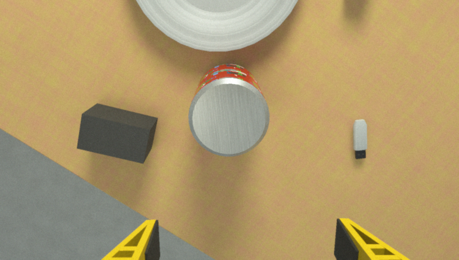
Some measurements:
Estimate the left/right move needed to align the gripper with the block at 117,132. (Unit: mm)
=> 123mm left
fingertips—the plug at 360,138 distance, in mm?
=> approximately 336mm
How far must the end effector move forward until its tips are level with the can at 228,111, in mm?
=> approximately 193mm
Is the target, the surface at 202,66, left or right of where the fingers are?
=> left
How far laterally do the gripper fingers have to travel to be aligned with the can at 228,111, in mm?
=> 5mm left
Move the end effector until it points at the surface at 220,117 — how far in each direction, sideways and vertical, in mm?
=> 12mm left, 4mm up
